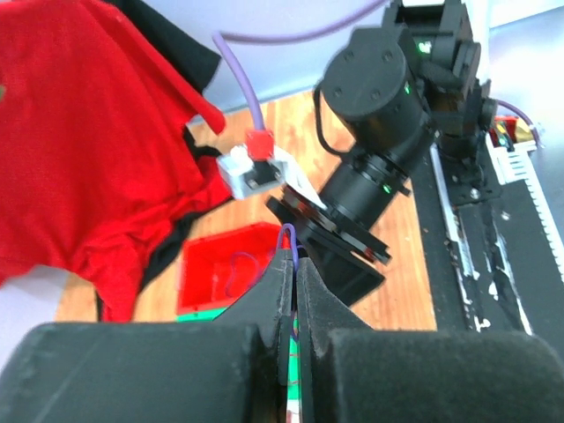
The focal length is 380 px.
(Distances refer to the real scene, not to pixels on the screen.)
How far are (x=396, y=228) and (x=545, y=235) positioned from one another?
0.632ft

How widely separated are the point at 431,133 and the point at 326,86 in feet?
0.343

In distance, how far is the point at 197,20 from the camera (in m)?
0.756

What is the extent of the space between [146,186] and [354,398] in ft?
2.388

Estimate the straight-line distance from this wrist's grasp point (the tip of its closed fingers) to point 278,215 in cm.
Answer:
18.1

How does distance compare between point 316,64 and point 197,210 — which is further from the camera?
point 316,64

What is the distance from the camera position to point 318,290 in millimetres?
104

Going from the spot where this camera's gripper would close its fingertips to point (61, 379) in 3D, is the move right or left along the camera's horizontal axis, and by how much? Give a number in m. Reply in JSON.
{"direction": "left", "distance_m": 0.024}

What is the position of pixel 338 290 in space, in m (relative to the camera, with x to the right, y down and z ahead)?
(0.049, 0.068, 0.326)

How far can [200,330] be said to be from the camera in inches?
1.36

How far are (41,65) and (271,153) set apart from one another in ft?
1.378

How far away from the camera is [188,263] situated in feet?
1.941

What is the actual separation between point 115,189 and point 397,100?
604mm

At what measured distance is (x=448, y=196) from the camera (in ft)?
1.813

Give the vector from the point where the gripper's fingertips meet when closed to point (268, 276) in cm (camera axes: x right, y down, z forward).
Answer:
(-0.9, 0.0, -3.4)

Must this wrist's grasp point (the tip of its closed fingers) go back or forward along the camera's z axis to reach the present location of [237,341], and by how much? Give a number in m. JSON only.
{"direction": "back", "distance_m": 0.113}

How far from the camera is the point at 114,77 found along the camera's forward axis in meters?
0.556

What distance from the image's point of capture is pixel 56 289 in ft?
2.540

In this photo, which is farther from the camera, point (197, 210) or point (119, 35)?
point (197, 210)

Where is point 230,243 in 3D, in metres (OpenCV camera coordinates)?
(-0.081, 0.051, 0.605)

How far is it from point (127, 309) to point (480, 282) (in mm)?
566

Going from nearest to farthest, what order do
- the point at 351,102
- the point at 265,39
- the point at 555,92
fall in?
the point at 351,102, the point at 555,92, the point at 265,39

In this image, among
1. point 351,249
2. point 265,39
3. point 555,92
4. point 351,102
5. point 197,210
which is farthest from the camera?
point 265,39

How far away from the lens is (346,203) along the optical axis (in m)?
0.307

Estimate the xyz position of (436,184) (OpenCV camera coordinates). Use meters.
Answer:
(0.243, -0.042, 0.587)

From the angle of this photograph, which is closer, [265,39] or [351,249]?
[351,249]

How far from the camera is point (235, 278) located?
63.2 cm
